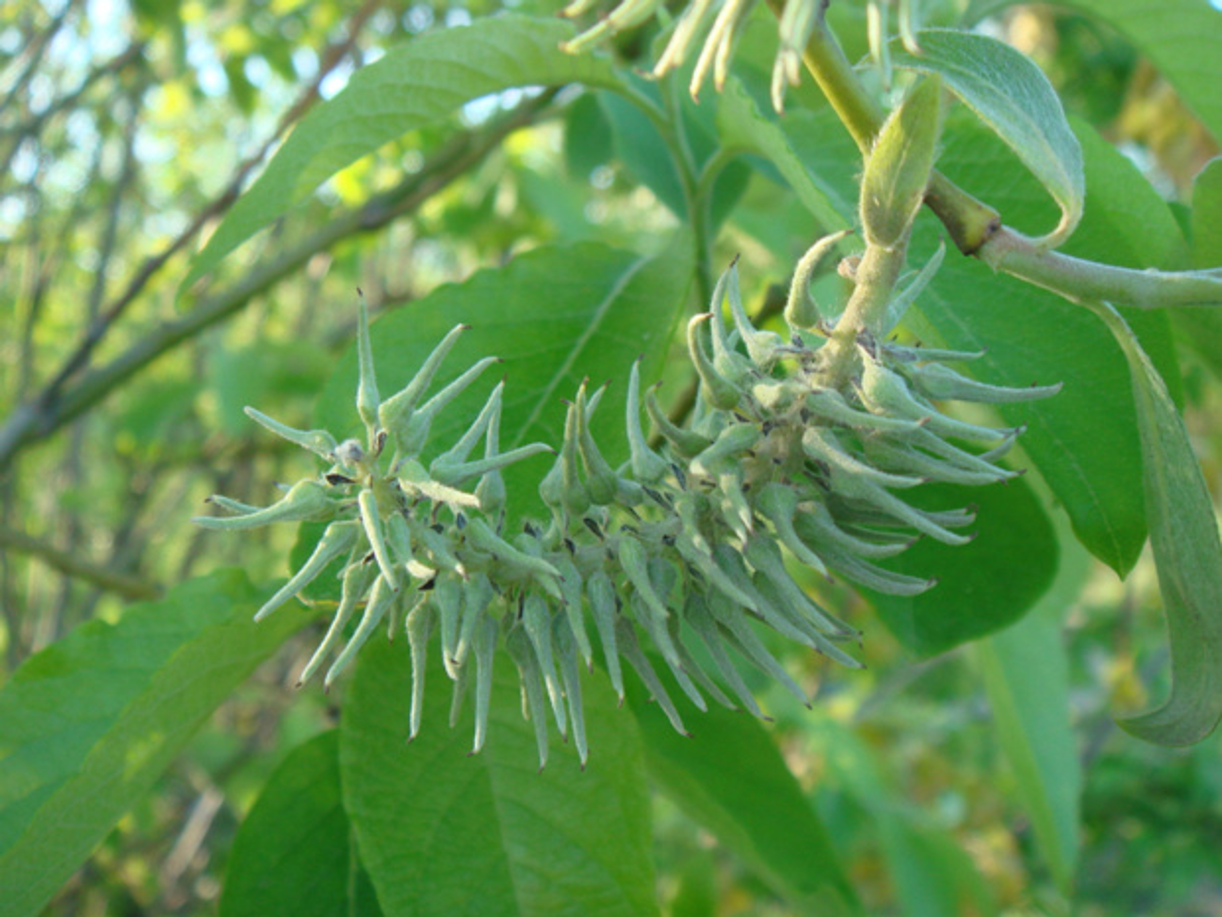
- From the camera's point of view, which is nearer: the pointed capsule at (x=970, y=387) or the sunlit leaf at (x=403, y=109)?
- That would be the pointed capsule.
